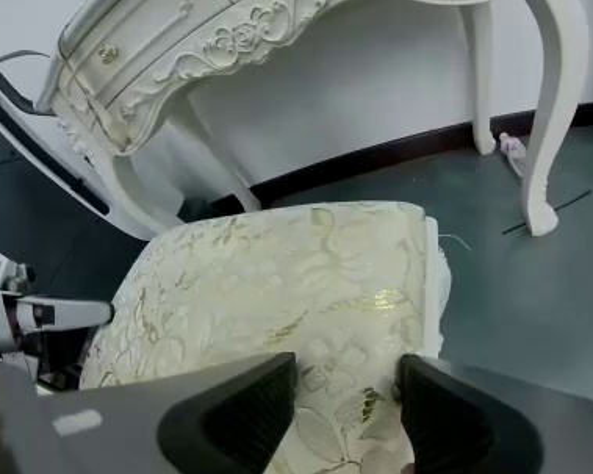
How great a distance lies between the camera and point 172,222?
2.129 feet

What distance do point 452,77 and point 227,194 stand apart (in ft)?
3.21

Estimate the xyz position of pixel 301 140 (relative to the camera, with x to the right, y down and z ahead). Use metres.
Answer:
(0.009, -0.353, 0.837)

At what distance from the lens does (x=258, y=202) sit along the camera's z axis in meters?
1.05

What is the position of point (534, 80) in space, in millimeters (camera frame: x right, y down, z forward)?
(742, -541, 449)

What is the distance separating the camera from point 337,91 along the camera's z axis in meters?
0.68

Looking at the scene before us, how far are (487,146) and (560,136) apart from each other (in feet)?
1.37

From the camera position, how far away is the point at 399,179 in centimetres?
76.7

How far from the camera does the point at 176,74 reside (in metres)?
0.33

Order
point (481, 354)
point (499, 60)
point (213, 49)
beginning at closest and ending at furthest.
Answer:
point (213, 49) → point (481, 354) → point (499, 60)

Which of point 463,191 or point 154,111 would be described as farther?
point 463,191

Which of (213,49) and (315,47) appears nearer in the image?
(213,49)

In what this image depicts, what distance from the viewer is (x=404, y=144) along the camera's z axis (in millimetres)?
755

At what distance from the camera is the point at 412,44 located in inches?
20.33

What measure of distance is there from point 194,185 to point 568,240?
4.376 feet

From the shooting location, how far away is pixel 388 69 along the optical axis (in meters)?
0.59

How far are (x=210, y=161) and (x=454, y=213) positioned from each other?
2.752 feet
